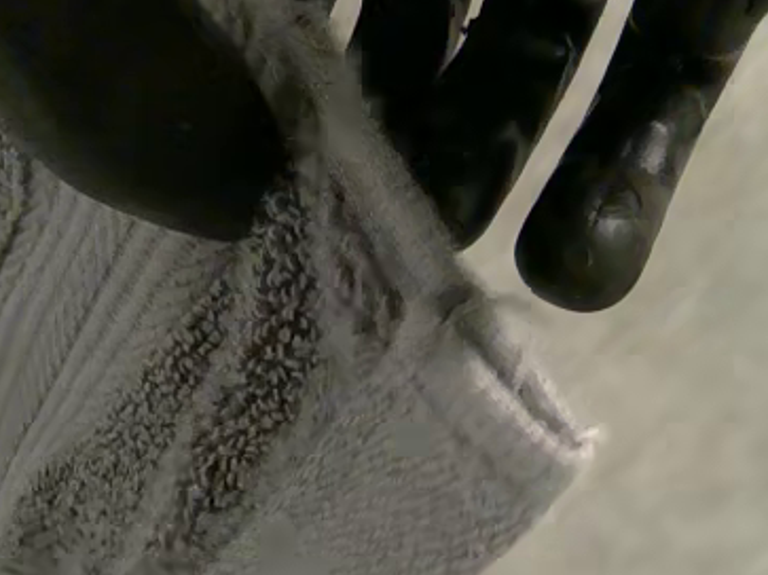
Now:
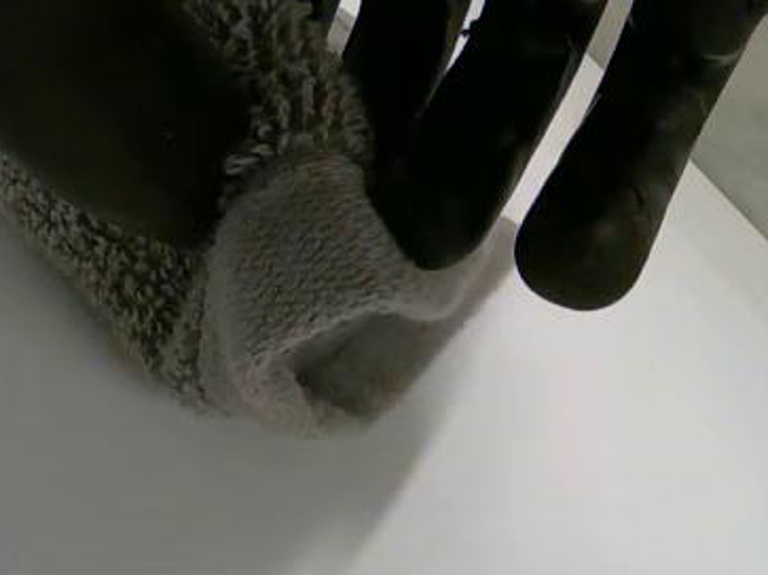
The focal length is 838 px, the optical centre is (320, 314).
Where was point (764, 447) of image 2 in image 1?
out of view
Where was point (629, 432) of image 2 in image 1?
out of view
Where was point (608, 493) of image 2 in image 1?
out of view
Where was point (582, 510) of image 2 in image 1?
out of view
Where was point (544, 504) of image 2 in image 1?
out of view
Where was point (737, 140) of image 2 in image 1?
out of view
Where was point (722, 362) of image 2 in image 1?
out of view
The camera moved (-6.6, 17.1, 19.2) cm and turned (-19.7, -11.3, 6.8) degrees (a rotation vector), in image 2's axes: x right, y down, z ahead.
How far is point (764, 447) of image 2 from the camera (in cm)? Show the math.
In image 1: out of view, so can't triangulate
Depth by eye ≈ 32.8 cm
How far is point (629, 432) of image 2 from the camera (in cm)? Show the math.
In image 1: out of view, so can't triangulate
Depth by eye ≈ 26.3 cm
